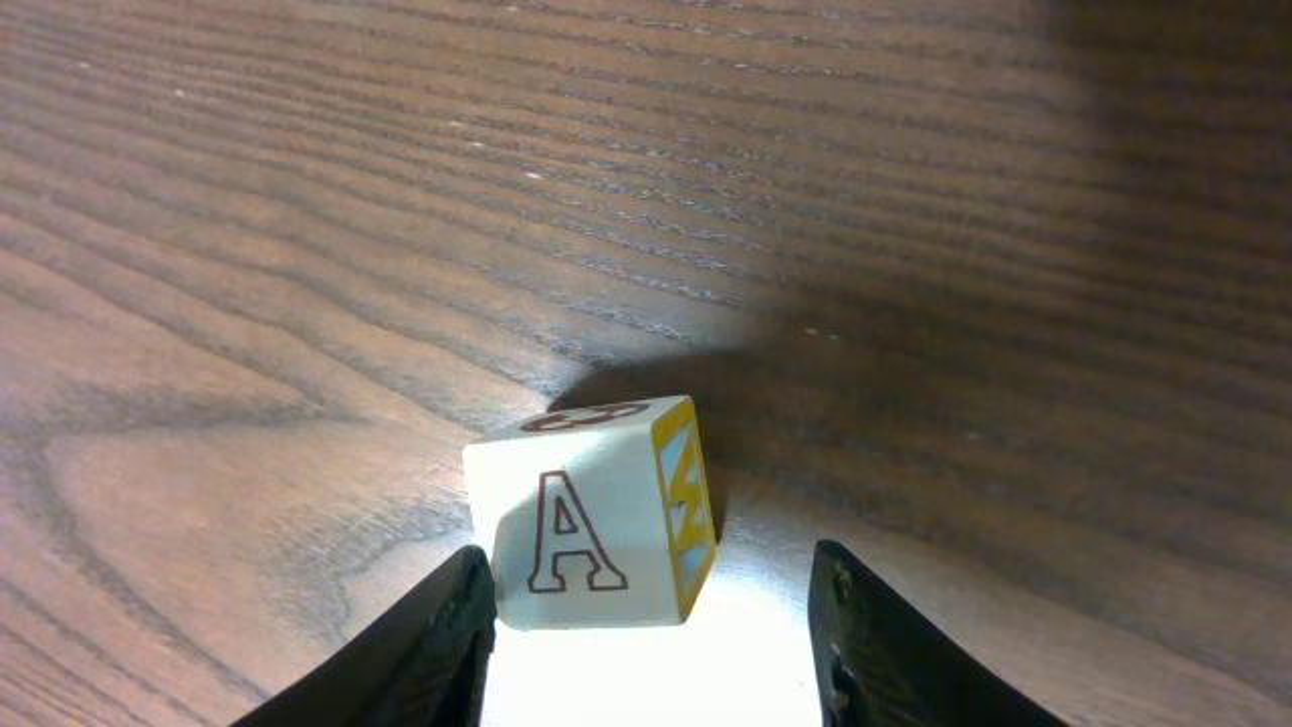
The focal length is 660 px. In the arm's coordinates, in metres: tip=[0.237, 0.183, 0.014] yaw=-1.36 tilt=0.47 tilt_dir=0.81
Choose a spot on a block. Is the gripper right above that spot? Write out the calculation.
Block: at (586, 477)
Spot straight below the gripper: (638, 601)
Offset right in the image ≈ -0.007 m
Offset up in the image ≈ 0.018 m
Image right, in the arm's axes = (cos(yaw), sin(yaw)) = (cos(-1.36), sin(-1.36)) = (0.209, -0.978)
Image up, in the arm's axes = (-sin(yaw), cos(yaw)) = (0.978, 0.209)
Move = offset right × image right + offset up × image up = -0.007 × (0.209, -0.978) + 0.018 × (0.978, 0.209) = (0.016, 0.011) m
Target = tip + move = (0.237, 0.183) + (0.016, 0.011) = (0.253, 0.194) m
Length of the move = √(0.016² + 0.011²) = 0.019 m
Lined up (within 0.02 m)? 0.019 < 0.02, so yes
